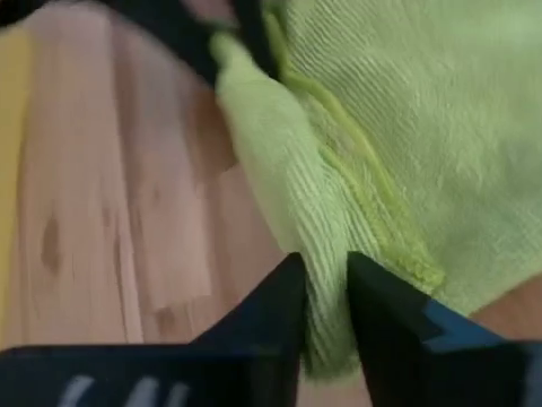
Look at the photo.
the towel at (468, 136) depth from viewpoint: 114 millimetres.
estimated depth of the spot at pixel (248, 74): 145 millimetres.
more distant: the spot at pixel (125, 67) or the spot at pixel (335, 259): The spot at pixel (125, 67).
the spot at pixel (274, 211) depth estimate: 112 millimetres.
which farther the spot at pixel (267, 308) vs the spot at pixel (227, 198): The spot at pixel (227, 198).
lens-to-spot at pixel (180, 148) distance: 186 millimetres.
